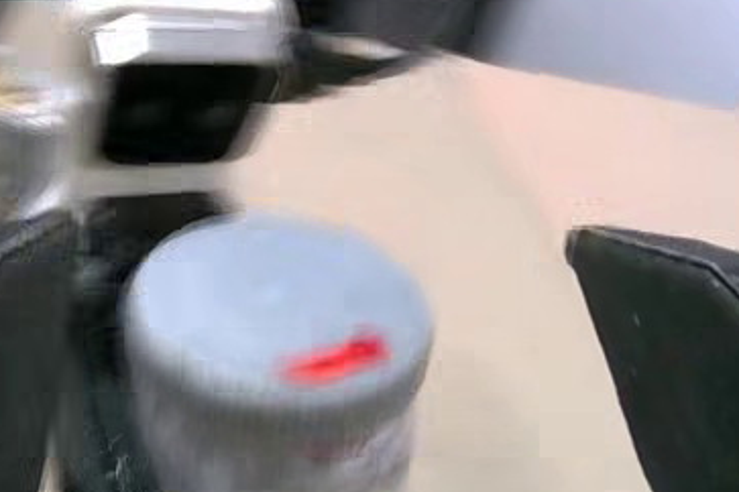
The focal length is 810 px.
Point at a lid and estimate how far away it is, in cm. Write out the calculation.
Location: (286, 322)
Edge pixels: (126, 305), (430, 335)
Apparent span = √((430 − 126)² + (335 − 305)²) = 305 px
Real span ≈ 4.8 cm
Depth = focal length × real span / apparent span = 810 × 4.8 / 305 = 12.7 cm
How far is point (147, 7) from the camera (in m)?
0.170
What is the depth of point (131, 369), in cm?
12.7
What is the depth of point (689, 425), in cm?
7.9
